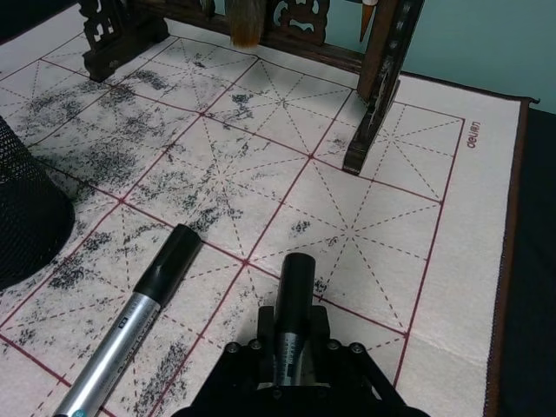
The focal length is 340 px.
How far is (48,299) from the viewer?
0.196 meters

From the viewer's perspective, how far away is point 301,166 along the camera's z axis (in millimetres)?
256

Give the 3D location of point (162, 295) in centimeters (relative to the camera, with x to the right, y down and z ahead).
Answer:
(-6.2, 4.8, 18.6)

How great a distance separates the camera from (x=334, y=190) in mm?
243

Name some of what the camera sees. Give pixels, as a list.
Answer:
- black water-based marker (294, 287)

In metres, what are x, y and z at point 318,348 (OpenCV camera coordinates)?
(0.018, 0.060, 0.145)

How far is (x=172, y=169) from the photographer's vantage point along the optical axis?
25.4cm

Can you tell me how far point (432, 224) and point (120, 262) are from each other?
0.659ft

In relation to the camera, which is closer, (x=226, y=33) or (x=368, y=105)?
(x=368, y=105)

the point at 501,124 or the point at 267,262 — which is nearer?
the point at 267,262

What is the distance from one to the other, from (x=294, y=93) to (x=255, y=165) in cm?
9.5

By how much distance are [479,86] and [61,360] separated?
38.6cm

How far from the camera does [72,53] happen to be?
0.346 metres

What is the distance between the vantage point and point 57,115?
0.952 ft

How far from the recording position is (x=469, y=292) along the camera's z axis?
197mm

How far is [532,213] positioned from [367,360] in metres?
0.175

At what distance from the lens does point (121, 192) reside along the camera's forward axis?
24.1 centimetres

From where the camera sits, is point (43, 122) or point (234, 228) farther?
point (43, 122)
